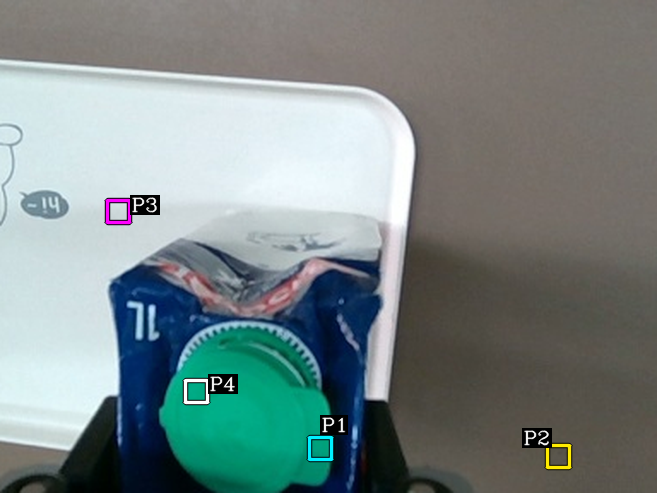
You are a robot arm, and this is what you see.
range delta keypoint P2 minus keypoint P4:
0.263 metres
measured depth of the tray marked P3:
0.366 metres
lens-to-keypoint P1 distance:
0.126 metres
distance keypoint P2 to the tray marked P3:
0.283 metres
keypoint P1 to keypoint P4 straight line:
0.026 metres
